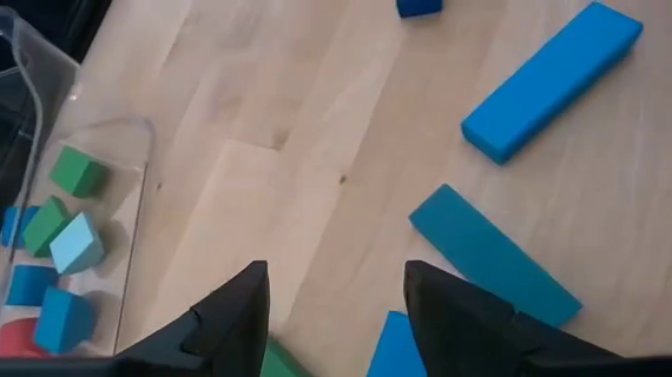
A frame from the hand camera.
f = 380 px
If some code reports x(the teal bar at x=491, y=253) < x(the blue bar at x=387, y=368) for this photo, which way across the image, left or right, does its x-axis run?
Answer: Left
If detections are sorted by top-left-origin y in descending order, which comes first, the blue bar at x=387, y=368 or the teal bar at x=491, y=253?
Answer: The blue bar
